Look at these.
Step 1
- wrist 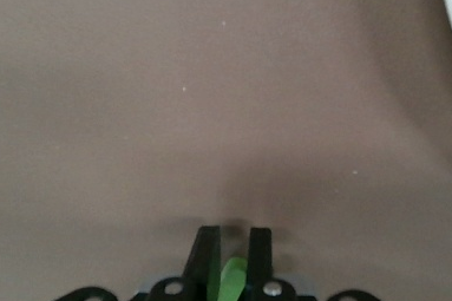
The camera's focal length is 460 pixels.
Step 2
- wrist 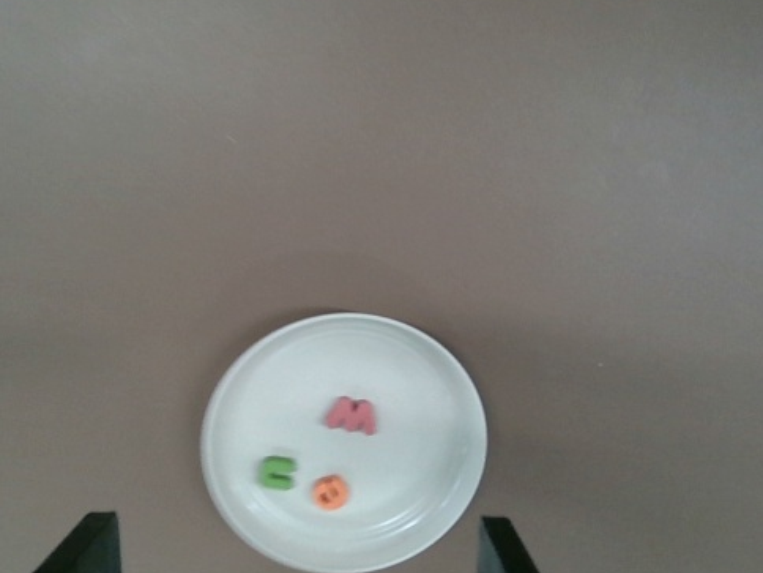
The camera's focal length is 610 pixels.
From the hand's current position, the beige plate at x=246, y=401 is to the left.
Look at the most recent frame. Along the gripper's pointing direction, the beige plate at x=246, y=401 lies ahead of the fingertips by 26.4 cm.
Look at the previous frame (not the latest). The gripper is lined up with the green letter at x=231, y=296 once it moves 0.2 cm to the left and 1.4 cm down.
